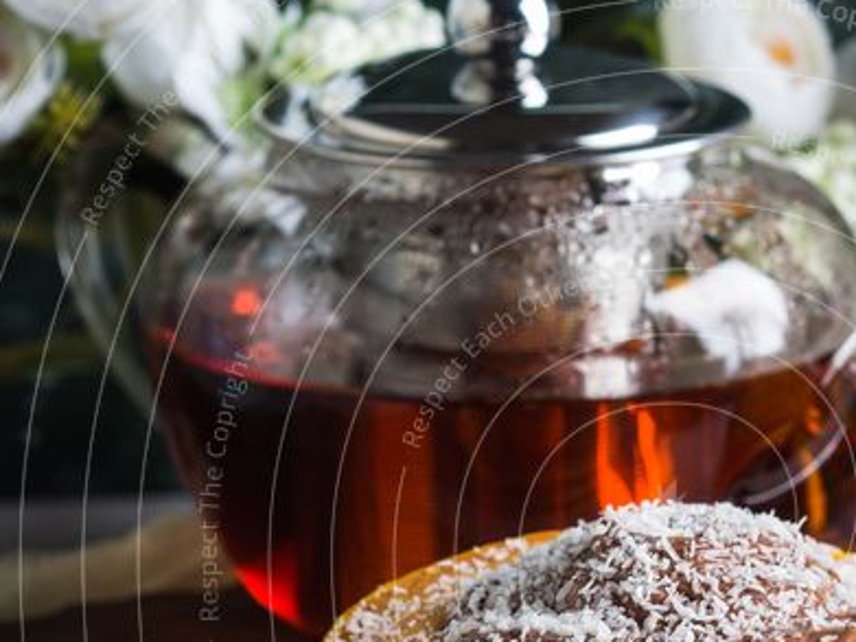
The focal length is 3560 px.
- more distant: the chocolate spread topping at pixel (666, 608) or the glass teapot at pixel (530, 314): glass teapot
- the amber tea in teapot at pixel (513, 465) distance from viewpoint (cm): 69
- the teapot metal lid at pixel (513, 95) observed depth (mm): 671
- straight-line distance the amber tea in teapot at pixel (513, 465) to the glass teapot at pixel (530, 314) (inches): 1
